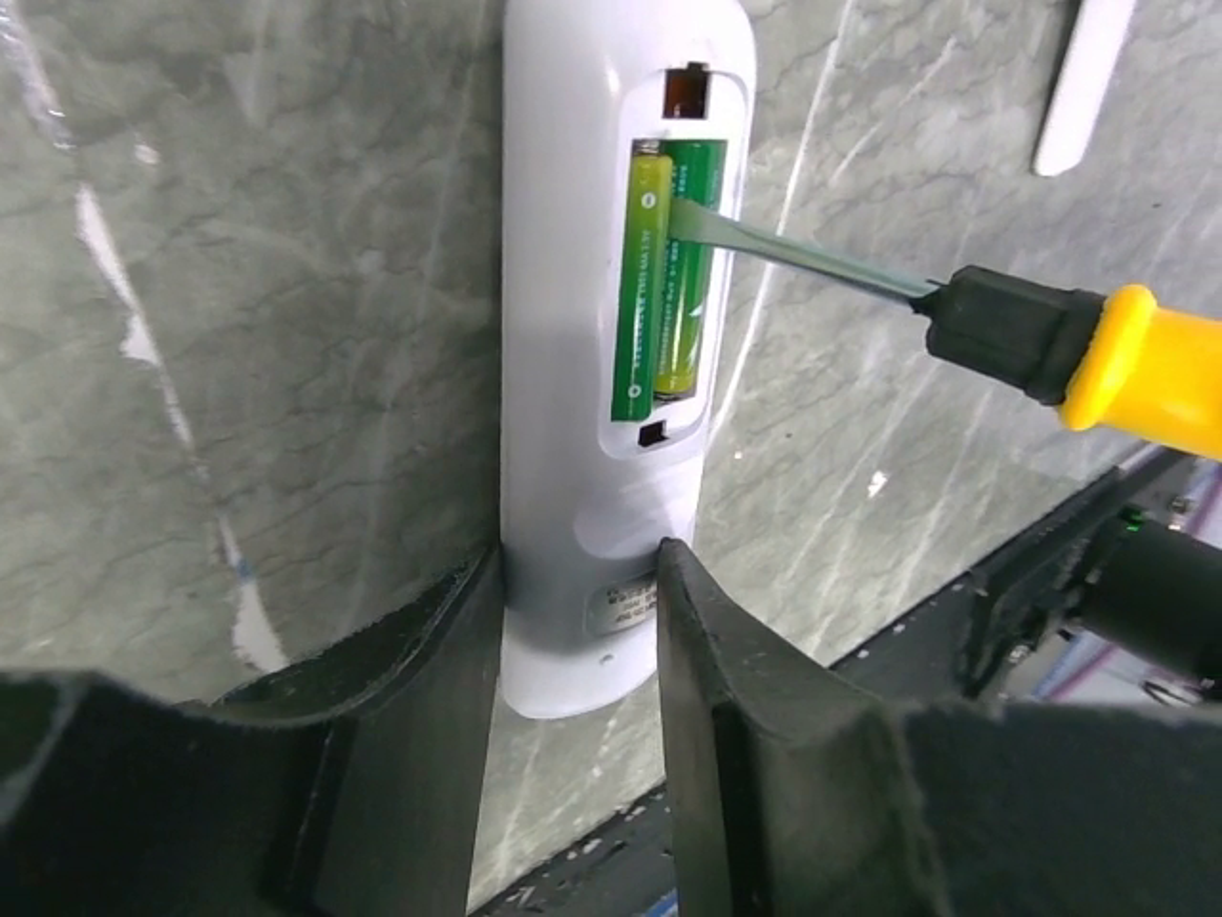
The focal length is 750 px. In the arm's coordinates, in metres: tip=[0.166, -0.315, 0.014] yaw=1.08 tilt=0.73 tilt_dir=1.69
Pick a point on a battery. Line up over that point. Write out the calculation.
Battery: at (652, 170)
Going straight down, the gripper lands at: (578, 552)
Offset right in the picture ~ 0.007 m
Offset up in the picture ~ 0.073 m
Picture right, in the arm's axes = (cos(yaw), sin(yaw)) = (cos(1.08), sin(1.08)) = (0.471, 0.882)
Picture up, in the arm's axes = (-sin(yaw), cos(yaw)) = (-0.882, 0.471)
Move = offset right * picture right + offset up * picture up = 0.007 * (0.471, 0.882) + 0.073 * (-0.882, 0.471) = (-0.061, 0.041) m
Target = tip + move = (0.166, -0.315) + (-0.061, 0.041) = (0.105, -0.274) m
Length of the move = sqrt((-0.061)**2 + 0.041**2) = 0.073 m
Lined up already (within 0.02 m)? 0.073 >= 0.02, so no
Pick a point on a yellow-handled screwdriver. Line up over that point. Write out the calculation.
Yellow-handled screwdriver: at (1117, 362)
Going straight down, the gripper lands at: (578, 552)
Offset right in the picture ~ 0.031 m
Offset up in the picture ~ 0.055 m
Picture right, in the arm's axes = (cos(yaw), sin(yaw)) = (cos(1.08), sin(1.08)) = (0.471, 0.882)
Picture up, in the arm's axes = (-sin(yaw), cos(yaw)) = (-0.882, 0.471)
Move = offset right * picture right + offset up * picture up = 0.031 * (0.471, 0.882) + 0.055 * (-0.882, 0.471) = (-0.034, 0.053) m
Target = tip + move = (0.166, -0.315) + (-0.034, 0.053) = (0.132, -0.262) m
Length of the move = sqrt((-0.034)**2 + 0.053**2) = 0.063 m
Lined up already (within 0.02 m)? 0.063 >= 0.02, so no
